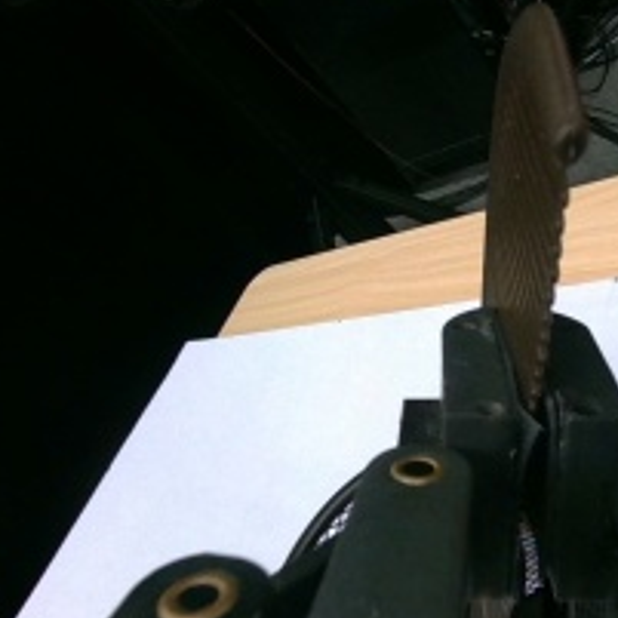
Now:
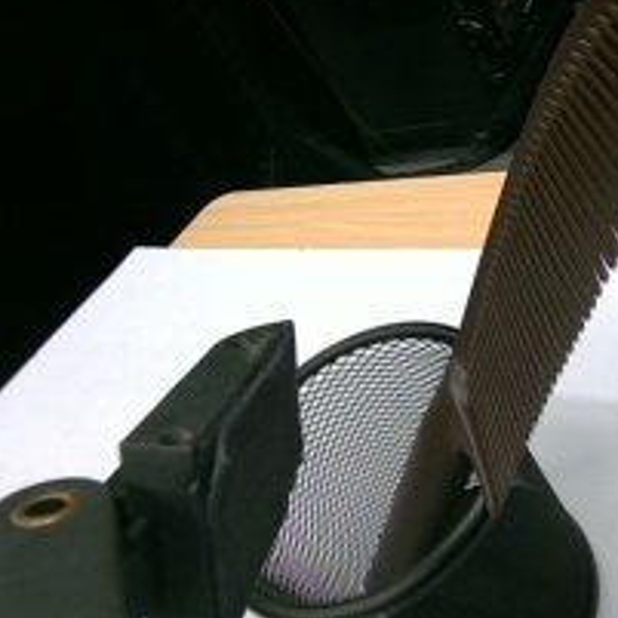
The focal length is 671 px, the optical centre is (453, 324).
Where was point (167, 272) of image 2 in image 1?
[217, 366]
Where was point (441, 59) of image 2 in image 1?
[461, 76]
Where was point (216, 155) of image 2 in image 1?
[263, 217]
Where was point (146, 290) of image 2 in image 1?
[198, 390]
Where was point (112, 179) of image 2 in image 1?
[170, 263]
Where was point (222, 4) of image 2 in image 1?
[241, 73]
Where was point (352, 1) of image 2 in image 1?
[363, 40]
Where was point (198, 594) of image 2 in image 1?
on the gripper
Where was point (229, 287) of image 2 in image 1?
[276, 373]
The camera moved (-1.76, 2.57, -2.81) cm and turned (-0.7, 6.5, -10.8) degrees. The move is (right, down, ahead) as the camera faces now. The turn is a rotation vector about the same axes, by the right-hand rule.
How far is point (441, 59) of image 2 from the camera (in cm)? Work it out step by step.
Match in image 1: (461, 76)
Lens distortion: small
Without the rotation = (461, 76) rotated by (0.7, -6.5, 10.8) degrees = (432, 65)
Disparity in x = 432 - 441 = -9 px, too small to triangulate
Depth by eye ≈ 153.7 cm
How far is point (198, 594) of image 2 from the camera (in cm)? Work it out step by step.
Match in image 1: it moves with the camera, so can't triangulate
Depth by eye ≈ 7.0 cm
